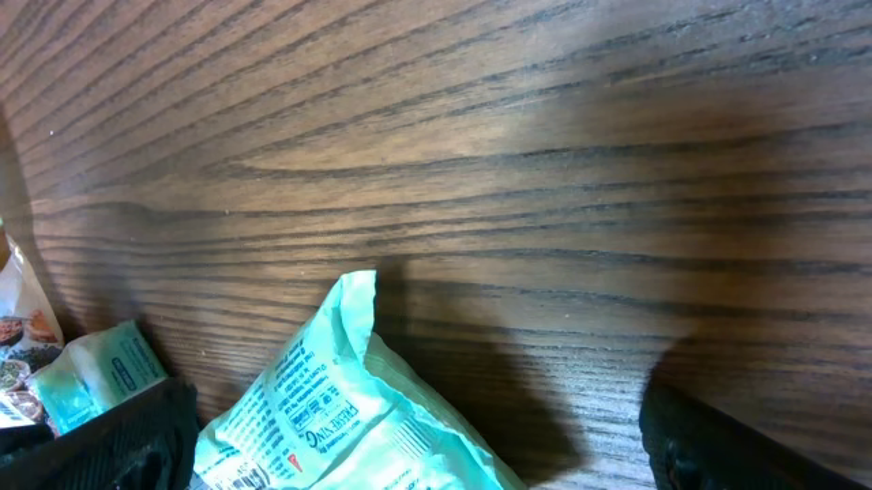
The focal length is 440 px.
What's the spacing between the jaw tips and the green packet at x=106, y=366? About 14.3 centimetres
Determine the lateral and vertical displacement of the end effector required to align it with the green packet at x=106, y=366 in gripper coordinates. Left by 12.4 centimetres and down by 4.1 centimetres
